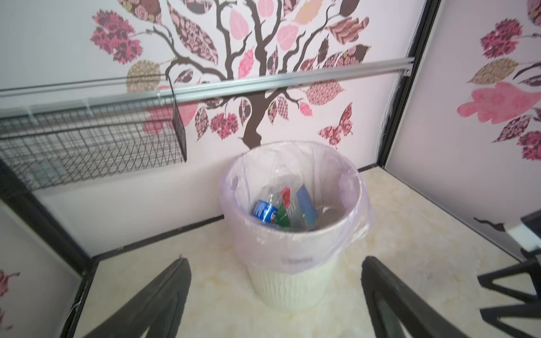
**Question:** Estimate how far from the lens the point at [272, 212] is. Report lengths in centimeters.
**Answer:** 46.4

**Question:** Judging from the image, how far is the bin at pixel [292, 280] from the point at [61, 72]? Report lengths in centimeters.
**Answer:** 58.0

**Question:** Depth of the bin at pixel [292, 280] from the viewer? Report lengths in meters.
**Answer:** 0.344

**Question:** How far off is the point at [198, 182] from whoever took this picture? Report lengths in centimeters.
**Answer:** 61.3

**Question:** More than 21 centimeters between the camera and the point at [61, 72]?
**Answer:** Yes

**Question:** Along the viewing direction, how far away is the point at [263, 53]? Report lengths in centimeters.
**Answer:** 51.2

